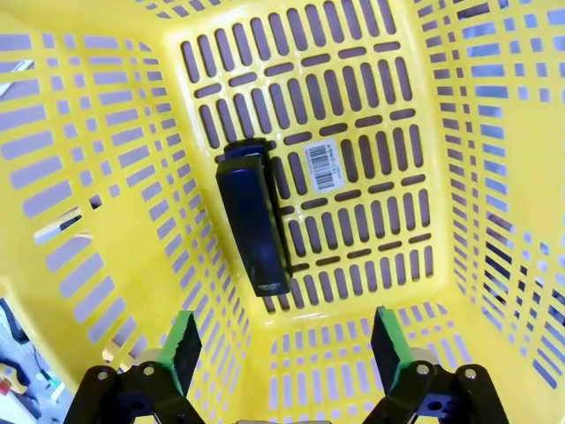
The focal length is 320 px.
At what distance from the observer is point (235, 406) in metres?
0.21

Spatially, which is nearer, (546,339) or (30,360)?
(546,339)

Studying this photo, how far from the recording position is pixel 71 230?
115 millimetres

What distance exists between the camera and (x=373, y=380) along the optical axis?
0.22m

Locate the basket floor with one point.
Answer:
(371,177)

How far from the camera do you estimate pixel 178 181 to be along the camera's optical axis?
0.693ft

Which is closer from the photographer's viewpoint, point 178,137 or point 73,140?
point 73,140

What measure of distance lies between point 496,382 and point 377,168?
7.39 inches

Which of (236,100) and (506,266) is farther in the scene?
(236,100)

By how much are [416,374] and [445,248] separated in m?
0.20

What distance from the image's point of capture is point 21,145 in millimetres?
93

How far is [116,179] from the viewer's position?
0.15 metres

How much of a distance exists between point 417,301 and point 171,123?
0.845 ft

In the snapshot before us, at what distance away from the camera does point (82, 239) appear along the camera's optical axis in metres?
0.12

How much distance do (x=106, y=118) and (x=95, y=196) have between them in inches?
1.73

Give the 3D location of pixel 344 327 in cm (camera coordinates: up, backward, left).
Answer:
(-9.8, -27.4, -5.6)

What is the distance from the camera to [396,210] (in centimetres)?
25.5

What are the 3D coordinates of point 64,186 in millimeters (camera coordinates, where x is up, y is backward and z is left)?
(14, -114, 93)
